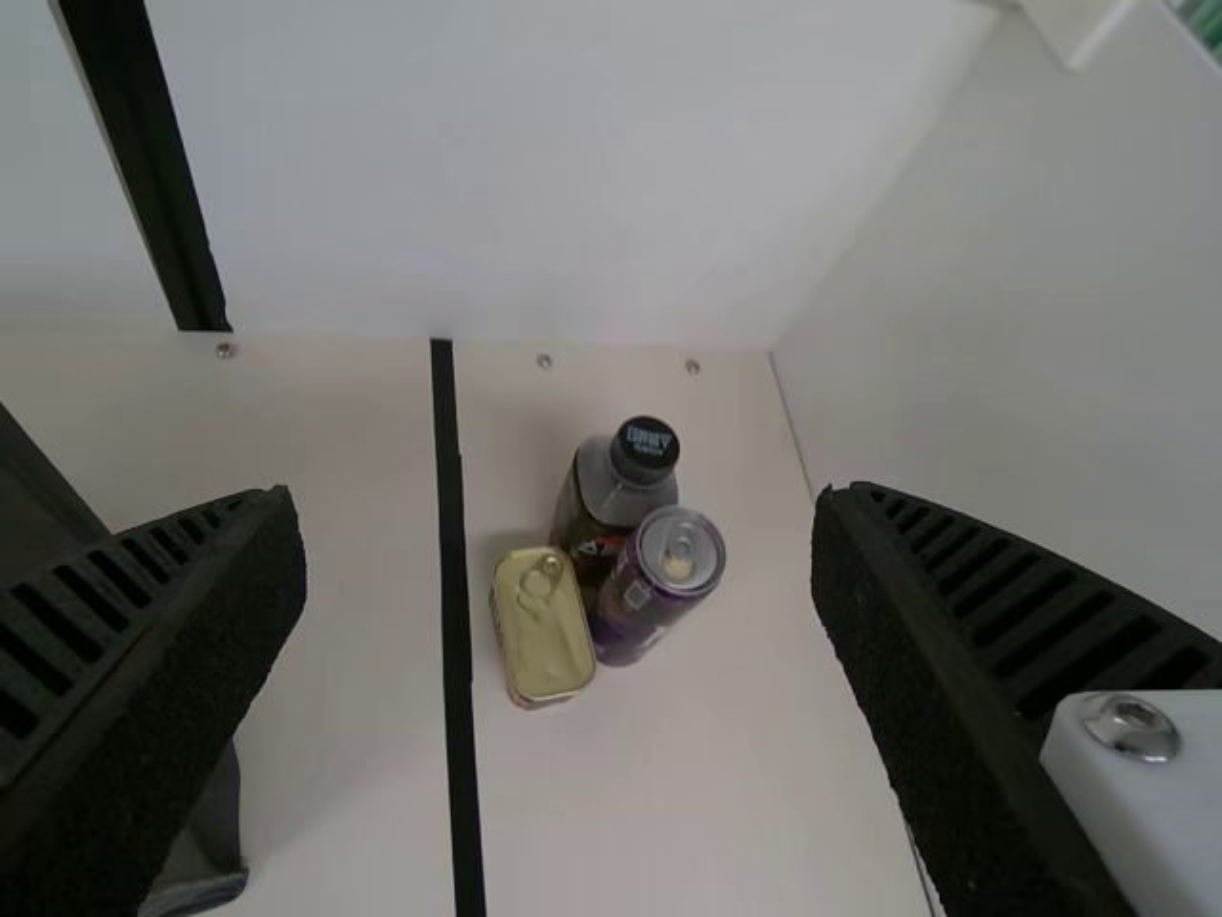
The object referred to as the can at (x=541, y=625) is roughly 10.3 centimeters long.
